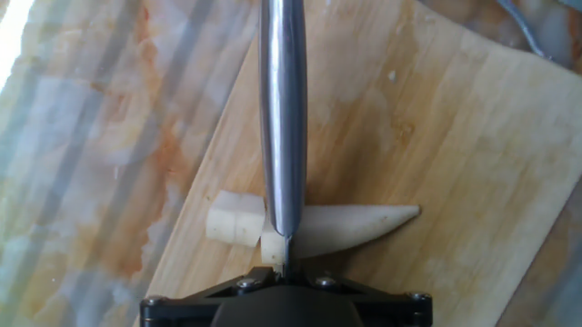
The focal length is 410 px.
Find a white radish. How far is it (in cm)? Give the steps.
Pixel: (235, 218)
Edge pixels: (231, 242), (239, 194)
Apparent size = √((239 - 231)² + (242 - 194)²) = 49 px
Actual size ≈ 3.0 cm
Distance = focal length × actual size / apparent size = 410 × 3.0 / 49 = 25.1 cm
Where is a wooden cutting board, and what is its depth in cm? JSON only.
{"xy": [446, 113], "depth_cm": 26.7}
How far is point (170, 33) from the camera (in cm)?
26.5
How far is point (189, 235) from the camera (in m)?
0.275
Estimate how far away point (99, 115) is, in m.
0.273
